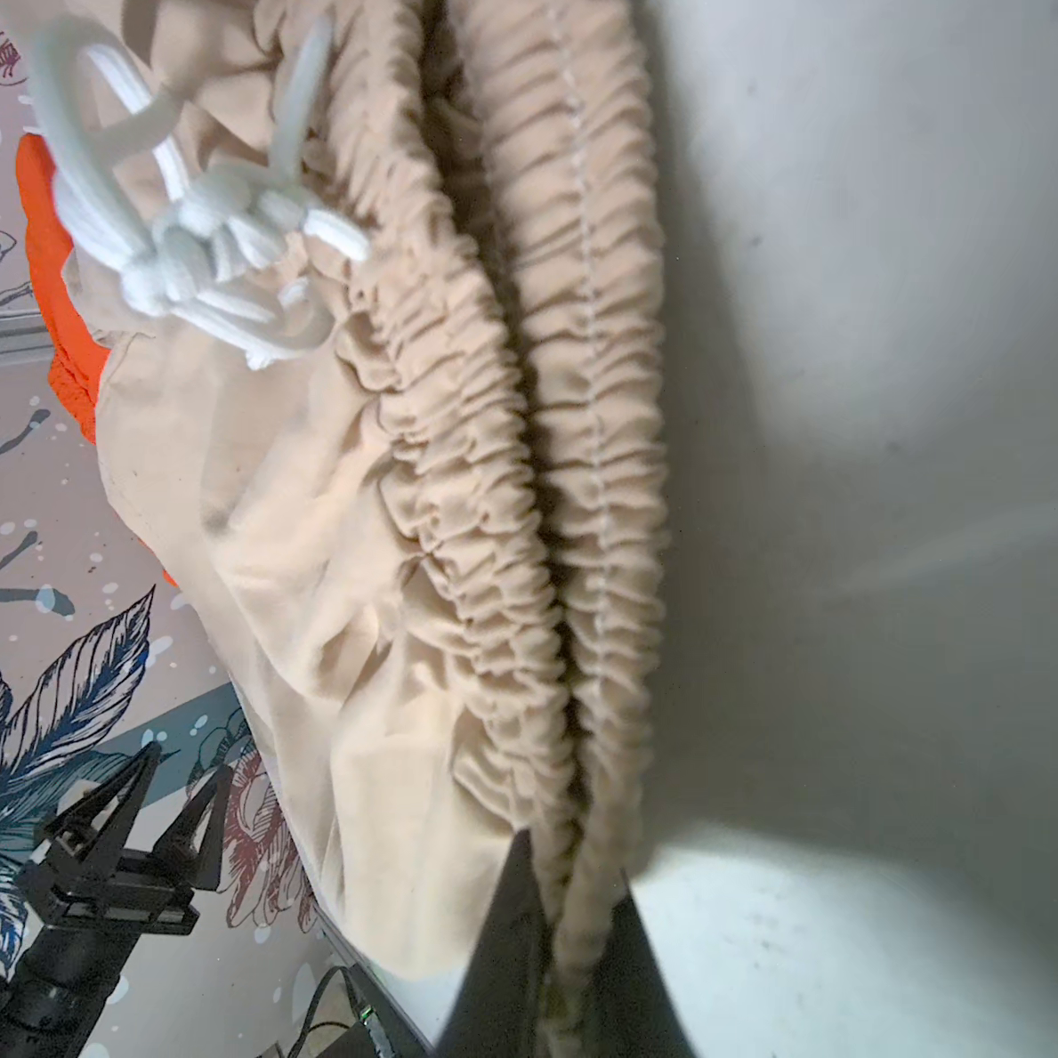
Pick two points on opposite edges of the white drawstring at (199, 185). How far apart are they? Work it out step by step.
Physical size ~ 3.7 cm
Opposite edges: (57, 209), (302, 169)
Size in the image = sqrt((302 - 57)**2 + (209 - 169)**2) = 248 px
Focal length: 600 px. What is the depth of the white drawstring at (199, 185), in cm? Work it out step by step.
Depth = focal length * physical size / size in the image = 600 * 3.7 / 248 = 9.0 cm
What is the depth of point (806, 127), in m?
0.057
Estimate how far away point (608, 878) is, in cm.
7.7
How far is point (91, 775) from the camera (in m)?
0.677
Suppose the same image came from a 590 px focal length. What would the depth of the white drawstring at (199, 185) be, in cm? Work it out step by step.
Depth = focal length * physical size / size in the image = 590 * 3.7 / 248 = 8.8 cm
